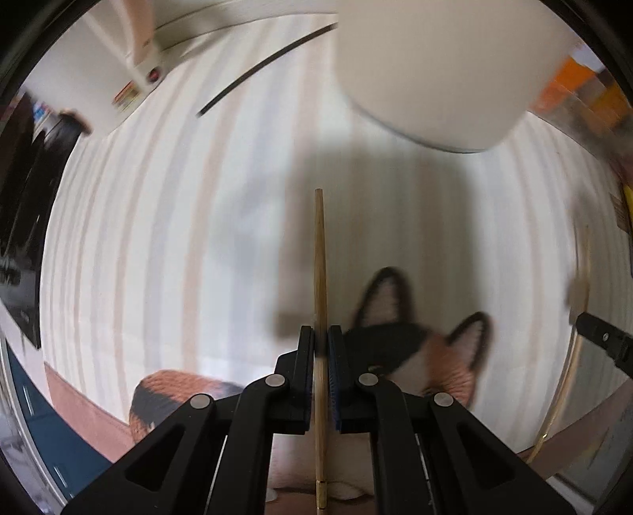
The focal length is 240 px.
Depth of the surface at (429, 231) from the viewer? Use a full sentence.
The surface at (429, 231) sits 0.136 metres from the camera.

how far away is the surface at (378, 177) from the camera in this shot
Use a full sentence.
Looking through the camera, the surface at (378, 177) is about 0.141 metres away.

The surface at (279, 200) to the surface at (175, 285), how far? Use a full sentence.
The estimated distance from the surface at (175, 285) to the surface at (279, 200) is 0.089 metres.

